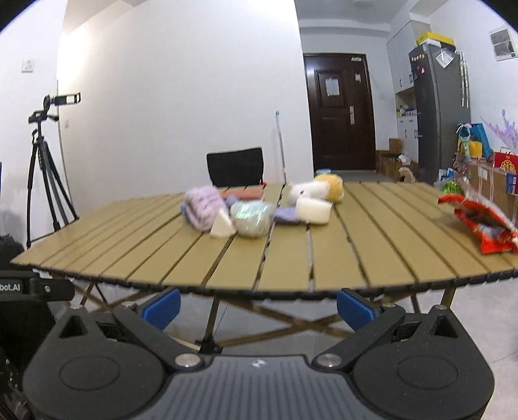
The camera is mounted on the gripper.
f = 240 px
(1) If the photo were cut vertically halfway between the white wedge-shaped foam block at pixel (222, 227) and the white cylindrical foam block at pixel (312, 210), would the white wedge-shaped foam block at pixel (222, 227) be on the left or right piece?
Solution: Left.
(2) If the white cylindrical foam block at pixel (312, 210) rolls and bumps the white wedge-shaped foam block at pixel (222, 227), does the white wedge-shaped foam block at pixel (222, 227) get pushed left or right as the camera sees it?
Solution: Left.
